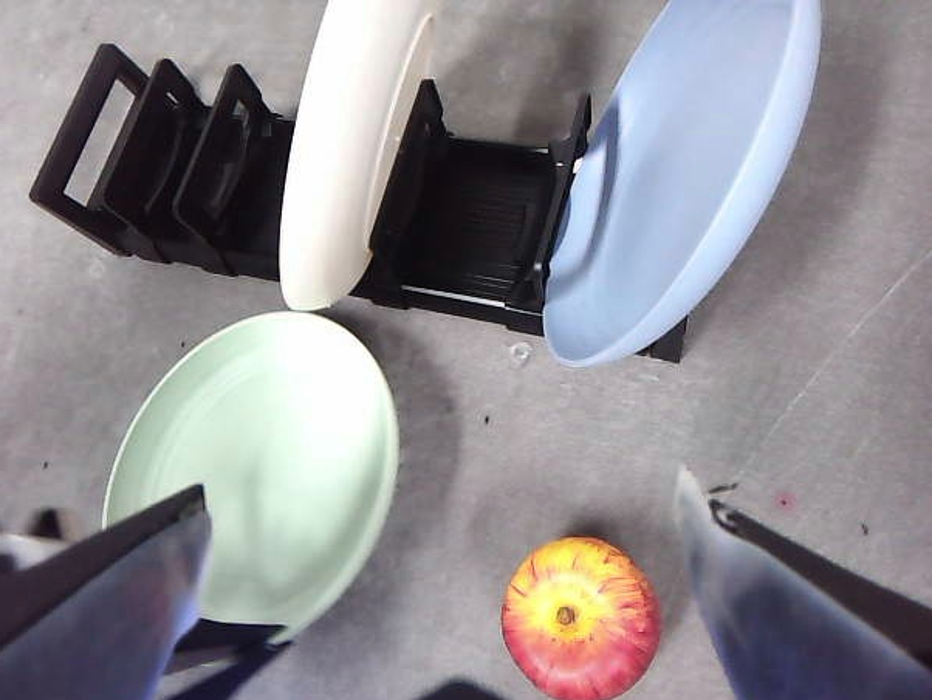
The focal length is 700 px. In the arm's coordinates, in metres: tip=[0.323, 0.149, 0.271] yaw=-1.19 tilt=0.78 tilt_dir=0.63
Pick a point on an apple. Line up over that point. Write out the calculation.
Apple: at (579, 621)
Spot straight below the gripper: (547, 585)
Offset right in the image ≈ 0.013 m
Offset up in the image ≈ -0.015 m
Image right, in the arm's axes = (cos(yaw), sin(yaw)) = (cos(-1.19), sin(-1.19)) = (0.372, -0.928)
Image up, in the arm's axes = (-sin(yaw), cos(yaw)) = (0.928, 0.372)
Move = offset right · image right + offset up · image up = 0.013 · (0.372, -0.928) + (-0.015) · (0.928, 0.372) = (-0.009, -0.018) m
Target = tip + move = (0.323, 0.149) + (-0.009, -0.018) = (0.314, 0.131) m
Length of the move = √((-0.009)² + (-0.018)²) = 0.02012 m
Lined up before the move (within 0.02 m)? 0.02012 ≥ 0.02, so no
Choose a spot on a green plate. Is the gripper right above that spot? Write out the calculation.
Green plate: at (259, 456)
Spot straight below the gripper: (547, 585)
Offset right in the image ≈ -0.178 m
Offset up in the image ≈ 0.082 m
Image right, in the arm's axes = (cos(yaw), sin(yaw)) = (cos(-1.19), sin(-1.19)) = (0.372, -0.928)
Image up, in the arm's axes = (-sin(yaw), cos(yaw)) = (0.928, 0.372)
Move = offset right · image right + offset up · image up = -0.178 · (0.372, -0.928) + 0.082 · (0.928, 0.372) = (0.010, 0.196) m
Target = tip + move = (0.323, 0.149) + (0.010, 0.196) = (0.333, 0.345) m
Length of the move = √(0.010² + 0.196²) = 0.196 m
Lined up (within 0.02 m)? 0.196 ≥ 0.02, so no
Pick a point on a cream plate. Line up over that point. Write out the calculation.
Cream plate: at (347, 147)
Spot straight below the gripper: (547, 585)
Offset right in the image ≈ -0.062 m
Offset up in the image ≈ 0.160 m
Image right, in the arm's axes = (cos(yaw), sin(yaw)) = (cos(-1.19), sin(-1.19)) = (0.372, -0.928)
Image up, in the arm's axes = (-sin(yaw), cos(yaw)) = (0.928, 0.372)
Move = offset right · image right + offset up · image up = -0.062 · (0.372, -0.928) + 0.160 · (0.928, 0.372) = (0.125, 0.117) m
Target = tip + move = (0.323, 0.149) + (0.125, 0.117) = (0.448, 0.266) m
Length of the move = √(0.125² + 0.117²) = 0.171 m
Lined up before the move (within 0.02 m)? 0.171 ≥ 0.02, so no
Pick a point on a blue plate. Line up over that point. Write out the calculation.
Blue plate: at (685, 172)
Spot straight below the gripper: (547, 585)
Offset right in the image ≈ 0.073 m
Offset up in the image ≈ 0.172 m
Image right, in the arm's axes = (cos(yaw), sin(yaw)) = (cos(-1.19), sin(-1.19)) = (0.372, -0.928)
Image up, in the arm's axes = (-sin(yaw), cos(yaw)) = (0.928, 0.372)
Move = offset right · image right + offset up · image up = 0.073 · (0.372, -0.928) + 0.172 · (0.928, 0.372) = (0.187, -0.004) m
Target = tip + move = (0.323, 0.149) + (0.187, -0.004) = (0.510, 0.145) m
Length of the move = √(0.187² + (-0.004)²) = 0.187 m
Lined up before the move (within 0.02 m)? 0.187 ≥ 0.02, so no
